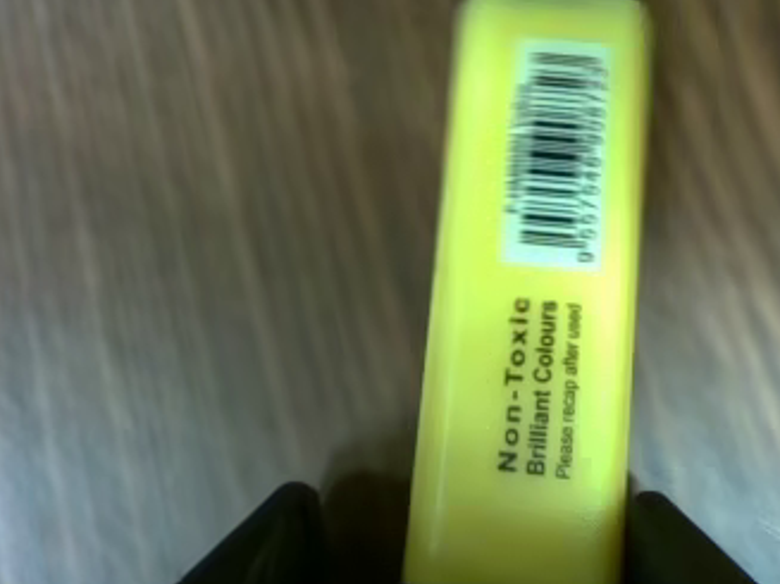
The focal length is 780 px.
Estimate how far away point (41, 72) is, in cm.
11.3
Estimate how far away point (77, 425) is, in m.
0.10
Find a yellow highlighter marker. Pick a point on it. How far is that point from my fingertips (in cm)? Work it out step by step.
Where the fingertips would meet: at (478, 528), depth: about 9.5 cm
Yellow highlighter marker: at (516, 523), depth: about 8.3 cm
Ahead = object depth - fingertip depth = 8.3 - 9.5 = -1.2 cm
Right of the fingertips: about 0.4 cm
Down from the fingertips: about -0.5 cm
Distance = sqrt(ahead^2 + right^2 + down^2) = sqrt((-1.2)^2 + 0.4^2 + (-0.5)^2) = 1.4 cm
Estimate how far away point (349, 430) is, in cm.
10.2
